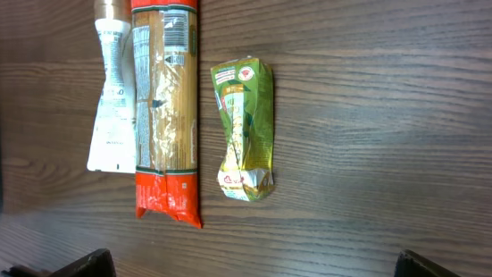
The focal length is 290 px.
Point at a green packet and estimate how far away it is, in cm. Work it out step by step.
Pixel: (242, 77)
Opposite edges: (241, 59), (249, 200)
Span in pixels = sqrt((249 - 241)^2 + (200 - 59)^2) = 141 px
Real span ≈ 13.8 cm
Depth = focal length * real span / span in pixels = 290 * 13.8 / 141 = 28.4 cm
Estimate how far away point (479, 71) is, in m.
0.24
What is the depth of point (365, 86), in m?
0.27
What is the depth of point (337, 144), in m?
0.28
